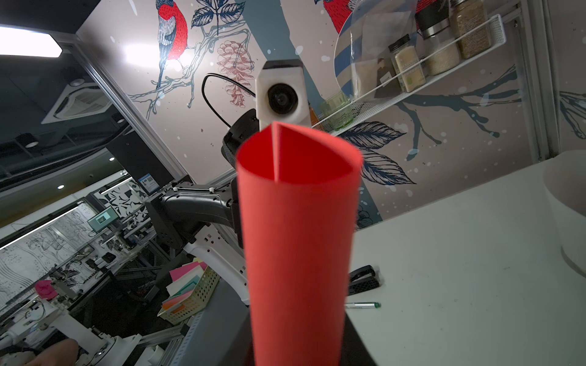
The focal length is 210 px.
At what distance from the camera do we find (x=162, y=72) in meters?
0.644

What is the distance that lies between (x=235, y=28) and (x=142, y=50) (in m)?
0.301

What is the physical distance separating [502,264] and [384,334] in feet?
0.867

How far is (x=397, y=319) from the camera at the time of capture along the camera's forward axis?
428mm

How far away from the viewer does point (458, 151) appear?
61.6 centimetres

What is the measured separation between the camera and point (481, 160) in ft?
2.020

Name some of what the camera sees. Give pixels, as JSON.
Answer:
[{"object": "paper", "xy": [297, 238]}, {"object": "white bowl", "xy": [567, 206]}]

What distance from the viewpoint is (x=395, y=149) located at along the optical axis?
647 millimetres

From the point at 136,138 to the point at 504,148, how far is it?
124.2 centimetres

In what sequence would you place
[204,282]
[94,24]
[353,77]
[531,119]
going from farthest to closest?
[204,282] > [94,24] > [531,119] > [353,77]

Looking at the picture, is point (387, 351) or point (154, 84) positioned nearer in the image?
point (387, 351)

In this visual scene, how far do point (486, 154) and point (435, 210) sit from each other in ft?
0.725

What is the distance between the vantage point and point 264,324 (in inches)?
2.02

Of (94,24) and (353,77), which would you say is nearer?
(353,77)

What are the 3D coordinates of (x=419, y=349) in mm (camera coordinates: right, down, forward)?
(227, 284, 372)

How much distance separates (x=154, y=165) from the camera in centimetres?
84.9

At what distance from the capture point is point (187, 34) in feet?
1.948

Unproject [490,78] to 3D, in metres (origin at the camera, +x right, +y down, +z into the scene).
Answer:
(0.507, -0.248, 0.531)
